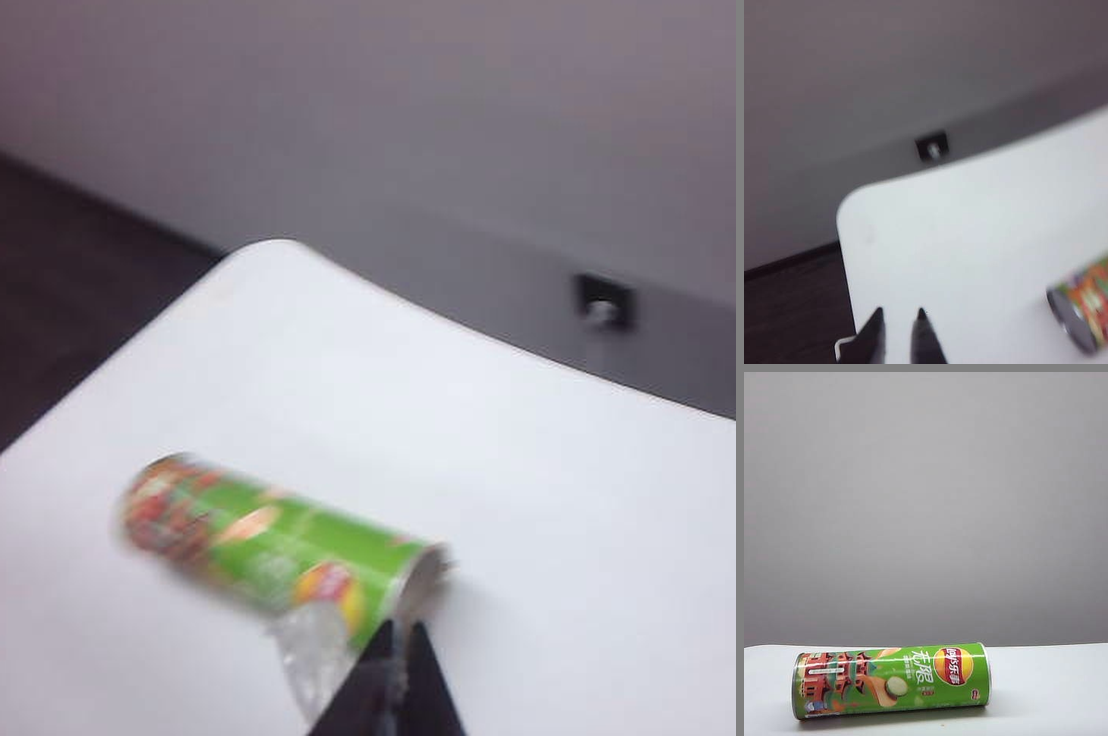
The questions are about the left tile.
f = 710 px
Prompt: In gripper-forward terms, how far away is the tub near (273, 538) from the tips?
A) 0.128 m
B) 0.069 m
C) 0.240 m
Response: C

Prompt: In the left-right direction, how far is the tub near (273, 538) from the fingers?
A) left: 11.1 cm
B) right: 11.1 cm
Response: A

